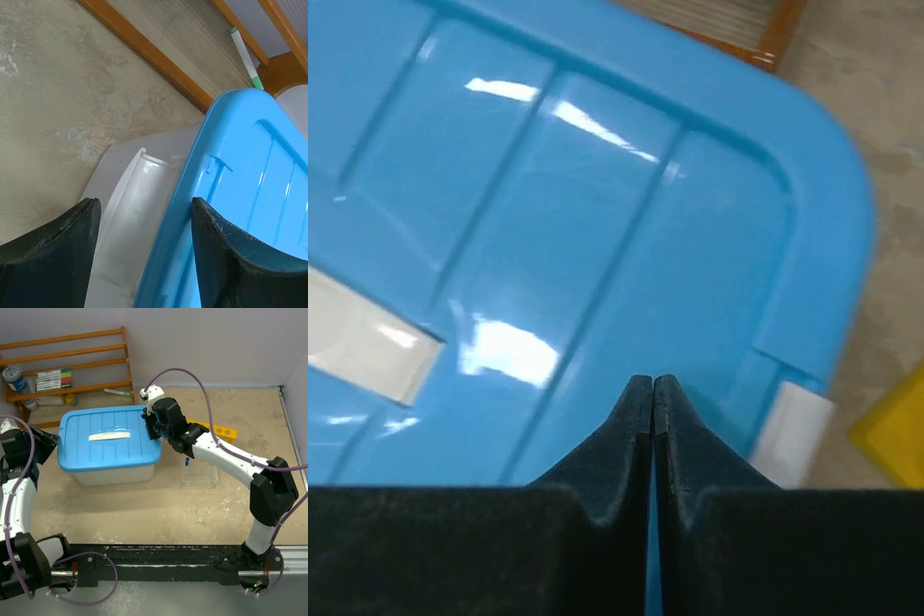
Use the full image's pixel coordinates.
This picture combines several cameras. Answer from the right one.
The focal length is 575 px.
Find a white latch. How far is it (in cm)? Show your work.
Pixel: (789, 437)
Edge pixels: (764, 425), (817, 447)
Size in pixels = √((817 - 764)² + (447 - 425)²) = 57 px
Physical size ≈ 1.4 cm
Depth = focal length · physical size / size in pixels = 575 · 1.4 / 57 = 14.1 cm
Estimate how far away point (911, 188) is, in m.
0.343
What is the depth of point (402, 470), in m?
0.150
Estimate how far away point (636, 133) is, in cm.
16.0
